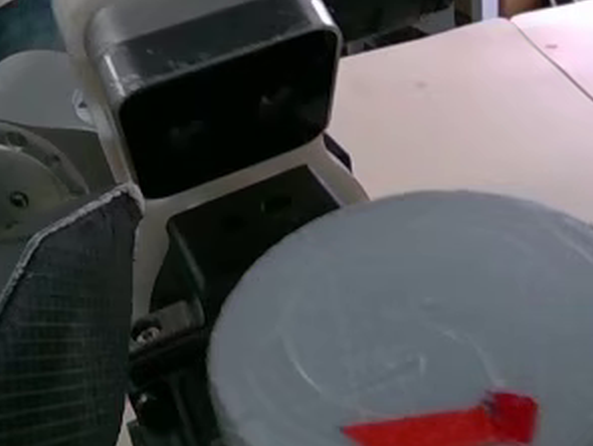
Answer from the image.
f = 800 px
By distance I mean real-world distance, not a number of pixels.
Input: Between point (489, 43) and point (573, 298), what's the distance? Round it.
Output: Approximately 0.57 m
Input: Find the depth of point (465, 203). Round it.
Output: Approximately 0.08 m
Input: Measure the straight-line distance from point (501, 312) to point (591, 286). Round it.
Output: Approximately 0.01 m
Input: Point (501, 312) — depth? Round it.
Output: Approximately 0.08 m
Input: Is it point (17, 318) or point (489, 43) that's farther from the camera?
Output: Point (489, 43)
